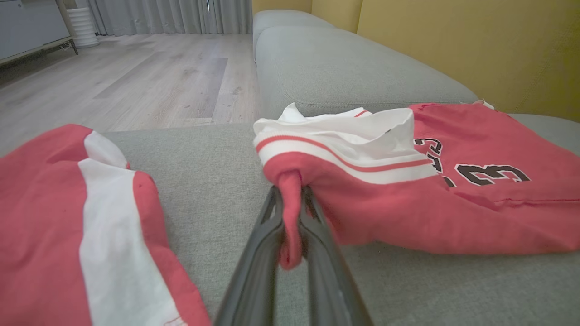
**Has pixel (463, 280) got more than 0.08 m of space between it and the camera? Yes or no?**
yes

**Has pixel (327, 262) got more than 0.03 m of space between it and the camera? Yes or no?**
yes

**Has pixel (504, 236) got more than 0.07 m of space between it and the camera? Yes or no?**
yes

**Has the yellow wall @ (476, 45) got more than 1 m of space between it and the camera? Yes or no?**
no

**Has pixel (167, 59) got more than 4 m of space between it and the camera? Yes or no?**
no

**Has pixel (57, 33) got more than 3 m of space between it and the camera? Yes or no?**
no

